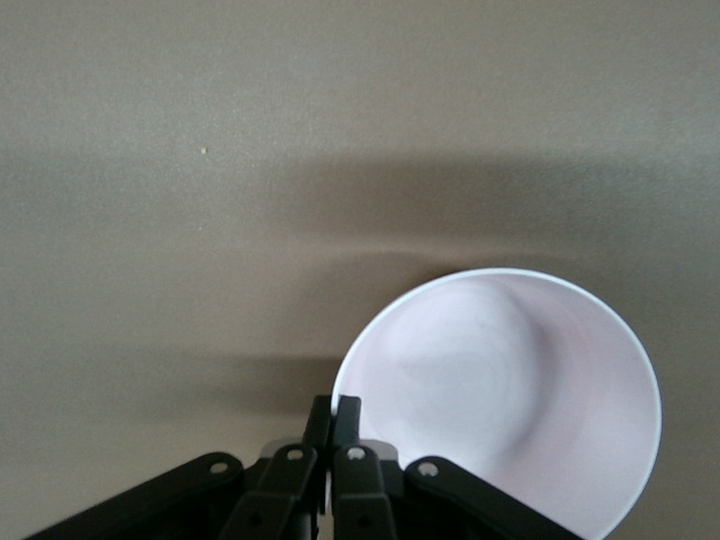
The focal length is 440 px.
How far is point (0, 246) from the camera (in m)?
0.176
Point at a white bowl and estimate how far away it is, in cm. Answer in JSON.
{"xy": [503, 371], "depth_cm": 18.8}
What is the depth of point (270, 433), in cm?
19.7
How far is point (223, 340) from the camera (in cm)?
18.6
